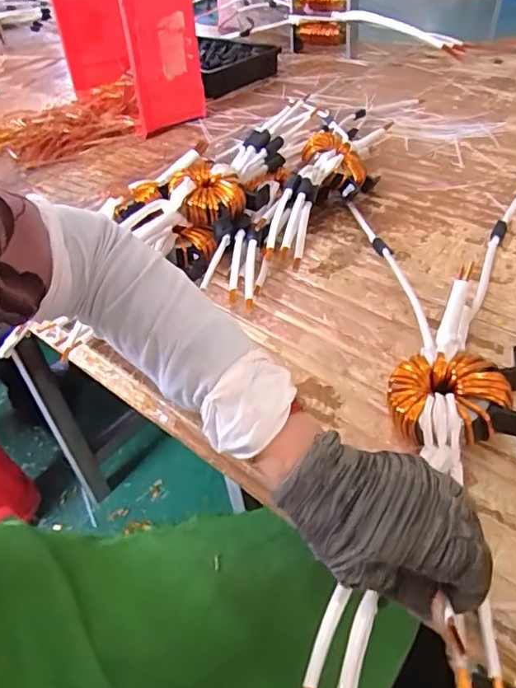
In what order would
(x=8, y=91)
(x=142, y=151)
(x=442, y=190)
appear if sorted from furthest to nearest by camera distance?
(x=8, y=91) → (x=142, y=151) → (x=442, y=190)

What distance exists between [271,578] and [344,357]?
20.9 cm

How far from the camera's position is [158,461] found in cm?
132.9

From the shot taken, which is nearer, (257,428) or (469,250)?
(257,428)

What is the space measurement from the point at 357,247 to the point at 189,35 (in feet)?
1.937

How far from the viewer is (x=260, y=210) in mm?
637

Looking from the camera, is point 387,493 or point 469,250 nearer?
point 387,493

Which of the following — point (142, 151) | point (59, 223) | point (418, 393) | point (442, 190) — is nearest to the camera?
point (59, 223)

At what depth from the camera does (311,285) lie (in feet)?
1.956

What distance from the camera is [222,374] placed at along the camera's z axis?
0.333m

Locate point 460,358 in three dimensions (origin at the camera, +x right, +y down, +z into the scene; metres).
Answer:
(0.168, 0.011, 0.427)

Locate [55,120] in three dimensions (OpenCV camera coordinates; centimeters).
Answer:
(-41.5, -45.9, 104.8)

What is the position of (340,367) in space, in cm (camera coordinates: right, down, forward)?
(8.0, 2.2, 50.1)

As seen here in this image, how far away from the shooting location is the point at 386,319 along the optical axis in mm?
543

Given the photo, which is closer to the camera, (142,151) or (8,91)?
(142,151)

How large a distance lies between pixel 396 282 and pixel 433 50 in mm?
880

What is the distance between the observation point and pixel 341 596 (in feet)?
1.075

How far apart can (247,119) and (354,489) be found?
2.848 ft

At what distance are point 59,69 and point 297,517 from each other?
1.536 m

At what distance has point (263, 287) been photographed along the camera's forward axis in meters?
0.598

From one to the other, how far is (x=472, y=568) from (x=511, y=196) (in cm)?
56.7

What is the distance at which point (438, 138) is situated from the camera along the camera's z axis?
0.852 meters

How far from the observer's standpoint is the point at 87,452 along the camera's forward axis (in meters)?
1.161
